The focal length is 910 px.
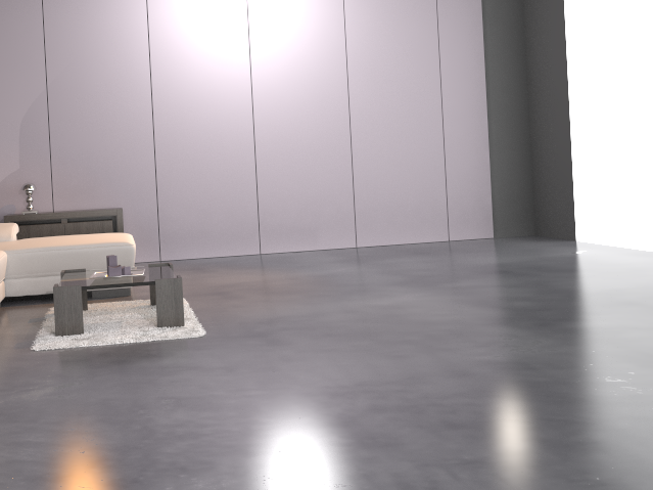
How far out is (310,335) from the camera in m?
4.70

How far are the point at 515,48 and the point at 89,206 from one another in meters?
4.73

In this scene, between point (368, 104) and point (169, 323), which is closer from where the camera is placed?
point (169, 323)

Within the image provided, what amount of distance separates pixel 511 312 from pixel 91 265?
298 centimetres

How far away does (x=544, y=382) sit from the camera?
3547 millimetres

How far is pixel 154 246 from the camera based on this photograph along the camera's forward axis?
8856 mm

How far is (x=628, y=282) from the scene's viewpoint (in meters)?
6.03

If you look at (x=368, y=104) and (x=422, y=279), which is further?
(x=368, y=104)

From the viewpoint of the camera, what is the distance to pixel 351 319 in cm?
510

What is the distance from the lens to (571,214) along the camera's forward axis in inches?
355

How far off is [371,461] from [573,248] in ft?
19.8

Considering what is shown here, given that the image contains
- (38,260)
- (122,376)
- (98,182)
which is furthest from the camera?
(98,182)

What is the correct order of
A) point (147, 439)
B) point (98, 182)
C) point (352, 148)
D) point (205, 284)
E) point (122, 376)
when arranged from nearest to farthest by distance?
point (147, 439) → point (122, 376) → point (205, 284) → point (98, 182) → point (352, 148)

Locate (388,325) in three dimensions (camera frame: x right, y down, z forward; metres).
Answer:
(0.33, 0.42, 4.87)

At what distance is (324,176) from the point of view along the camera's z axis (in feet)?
30.2

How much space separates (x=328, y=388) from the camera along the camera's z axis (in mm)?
3583

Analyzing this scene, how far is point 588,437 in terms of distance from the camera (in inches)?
112

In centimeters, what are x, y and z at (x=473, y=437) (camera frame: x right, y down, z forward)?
(45, 59, 290)

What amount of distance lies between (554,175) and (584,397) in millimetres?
6254

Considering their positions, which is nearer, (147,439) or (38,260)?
(147,439)

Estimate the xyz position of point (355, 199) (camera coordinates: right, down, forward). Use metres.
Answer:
(0.29, -0.46, 9.30)

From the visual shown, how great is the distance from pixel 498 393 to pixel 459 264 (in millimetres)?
4121

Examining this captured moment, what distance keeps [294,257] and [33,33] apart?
10.9 ft
